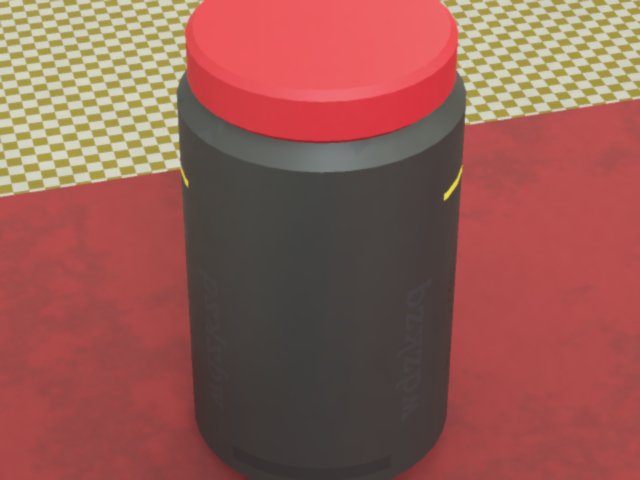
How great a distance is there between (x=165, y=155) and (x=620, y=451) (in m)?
1.767

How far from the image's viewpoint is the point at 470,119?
2294 millimetres

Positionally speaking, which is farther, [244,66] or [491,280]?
[491,280]

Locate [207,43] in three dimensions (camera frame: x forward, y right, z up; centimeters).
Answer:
(41.1, -2.8, 4.9)

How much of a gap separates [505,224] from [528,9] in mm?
2019

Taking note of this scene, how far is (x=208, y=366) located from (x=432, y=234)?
0.076 m

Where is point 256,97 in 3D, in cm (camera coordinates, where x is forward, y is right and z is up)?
(39.6, -1.5, 3.4)

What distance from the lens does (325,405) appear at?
445mm

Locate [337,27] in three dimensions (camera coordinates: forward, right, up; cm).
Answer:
(41.8, 0.4, 5.3)

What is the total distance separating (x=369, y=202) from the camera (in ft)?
1.340

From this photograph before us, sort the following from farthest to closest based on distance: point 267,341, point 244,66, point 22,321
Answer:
point 22,321 → point 267,341 → point 244,66

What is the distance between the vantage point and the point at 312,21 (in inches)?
16.54

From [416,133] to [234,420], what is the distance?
0.338ft

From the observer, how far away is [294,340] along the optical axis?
0.433m

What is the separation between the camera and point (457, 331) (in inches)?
20.92

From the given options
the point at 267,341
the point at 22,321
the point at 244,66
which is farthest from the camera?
the point at 22,321

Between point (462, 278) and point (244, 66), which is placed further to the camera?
point (462, 278)

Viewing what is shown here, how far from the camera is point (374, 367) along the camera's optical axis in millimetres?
441

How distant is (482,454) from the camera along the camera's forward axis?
0.486 metres

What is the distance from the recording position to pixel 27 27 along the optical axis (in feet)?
8.212

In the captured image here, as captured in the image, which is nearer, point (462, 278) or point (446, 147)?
point (446, 147)

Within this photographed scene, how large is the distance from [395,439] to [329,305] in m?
0.056
